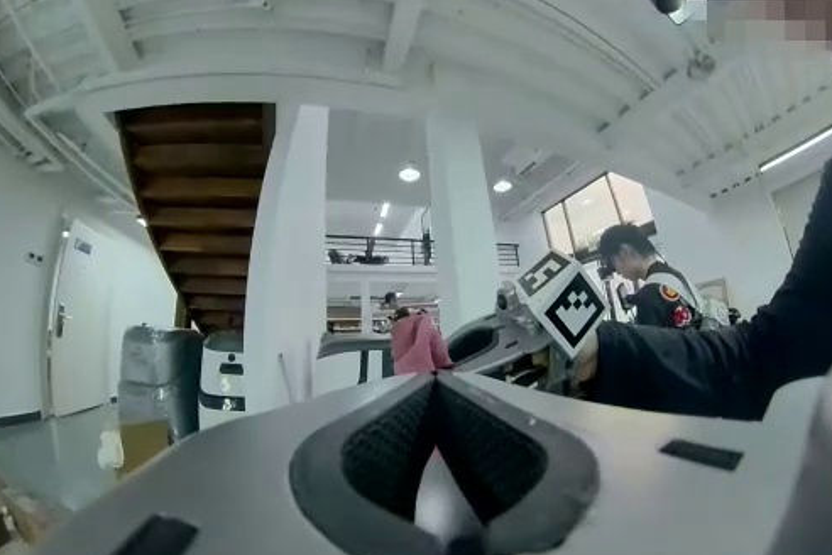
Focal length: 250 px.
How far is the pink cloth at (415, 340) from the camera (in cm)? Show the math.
Real size ~ 4.7 cm
Edge pixels: (393, 342), (442, 338)
Apparent size = sqrt((442 - 393)**2 + (342 - 338)**2) = 49 px
Distance = focal length * real size / apparent size = 250 * 4.7 / 49 = 24.0 cm
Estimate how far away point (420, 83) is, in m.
1.38
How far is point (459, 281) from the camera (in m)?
1.02
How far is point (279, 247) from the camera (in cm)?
114.7
